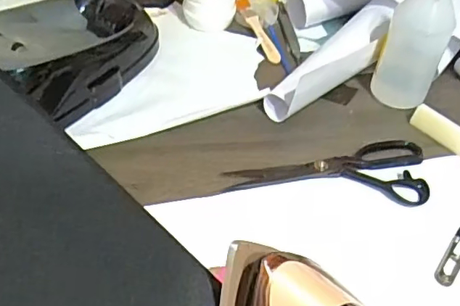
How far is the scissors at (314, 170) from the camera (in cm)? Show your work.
Edges: (222, 175), (430, 190)
Real size across the line of sight ≈ 24.6 cm
Size in pixels = √((430 − 222)² + (190 − 175)²) = 209 px
Focal length ≈ 530 px
Depth = focal length × real size ÷ size in pixels = 530 × 24.6 ÷ 209 = 62.4 cm
